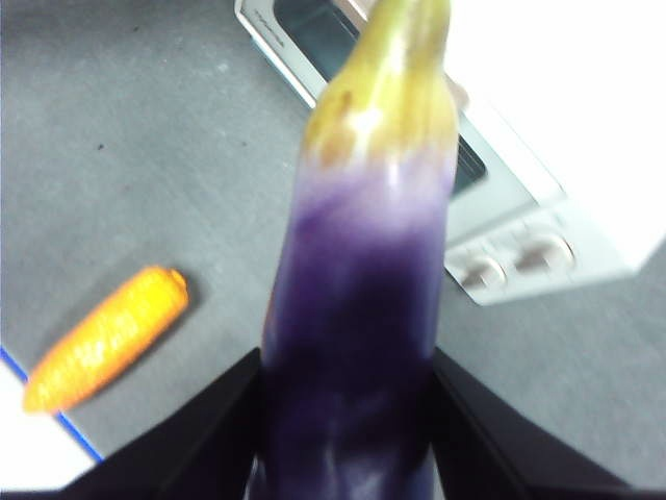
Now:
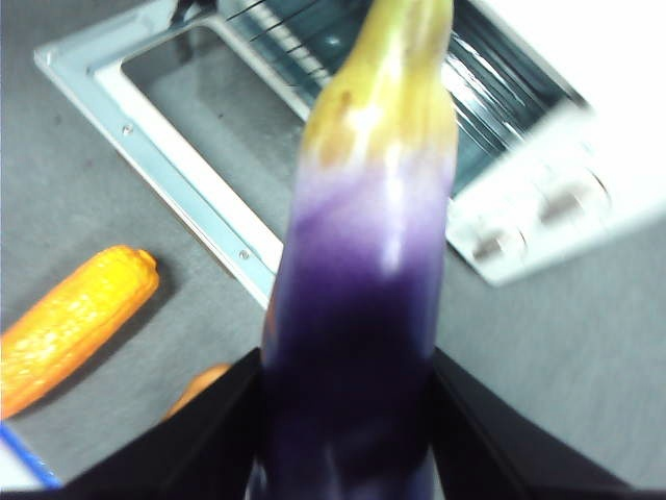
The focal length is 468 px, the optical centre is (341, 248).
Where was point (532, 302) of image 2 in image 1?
[514, 318]
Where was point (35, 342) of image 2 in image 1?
[89, 350]
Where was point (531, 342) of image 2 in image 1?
[510, 354]
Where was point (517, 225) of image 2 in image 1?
[498, 262]
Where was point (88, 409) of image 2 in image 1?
[129, 403]
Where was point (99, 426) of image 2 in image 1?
[137, 417]
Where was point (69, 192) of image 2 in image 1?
[111, 214]
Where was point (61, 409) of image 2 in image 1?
[107, 403]
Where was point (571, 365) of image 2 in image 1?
[545, 375]
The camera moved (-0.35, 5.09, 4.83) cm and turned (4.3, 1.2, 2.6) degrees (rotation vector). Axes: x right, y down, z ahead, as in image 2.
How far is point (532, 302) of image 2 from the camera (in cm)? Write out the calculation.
Same point in image 1: (514, 318)
Lens distortion: small
With the camera's turn undone = (514, 318) rotated by (-4.3, -1.2, -2.6) degrees = (509, 346)
Parallax in y = 346 − 302 = 44 px
Pixels from centre = 346 − 248 = 98 px
Depth = (focal length × move down − pixels from centre × move ahead) / parallax = (468 × 5.09 − 98 × 4.83) / 44 = (2382.12 − 473.34) / 44 = 1908.78 / 44 = 43.4 cm
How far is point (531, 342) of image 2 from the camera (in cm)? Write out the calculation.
Same point in image 1: (510, 354)
Lens distortion: small
With the camera's turn undone = (510, 354) rotated by (-4.3, -1.2, -2.6) degrees = (508, 383)
Parallax in y = 383 − 342 = 41 px
Pixels from centre = 383 − 248 = 135 px
Depth = (focal length × move down − pixels from centre × move ahead) / parallax = (468 × 5.09 − 135 × 4.83) / 41 = (2382.12 − 652.05) / 41 = 1730.07 / 41 = 42.2 cm
